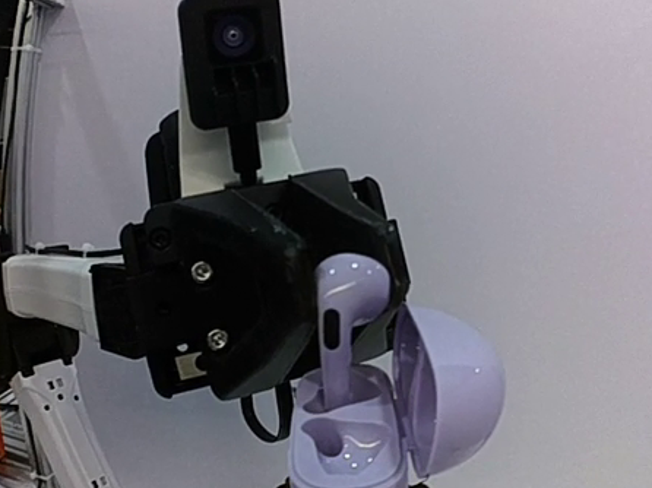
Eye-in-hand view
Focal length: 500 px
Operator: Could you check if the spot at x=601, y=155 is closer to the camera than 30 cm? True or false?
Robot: False
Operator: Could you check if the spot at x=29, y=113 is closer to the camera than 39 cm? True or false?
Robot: False
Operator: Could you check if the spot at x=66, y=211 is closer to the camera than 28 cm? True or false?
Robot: False
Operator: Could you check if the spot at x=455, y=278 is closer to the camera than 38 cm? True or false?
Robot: False
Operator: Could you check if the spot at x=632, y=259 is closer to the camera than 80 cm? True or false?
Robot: True
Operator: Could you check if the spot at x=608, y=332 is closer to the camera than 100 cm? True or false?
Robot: True
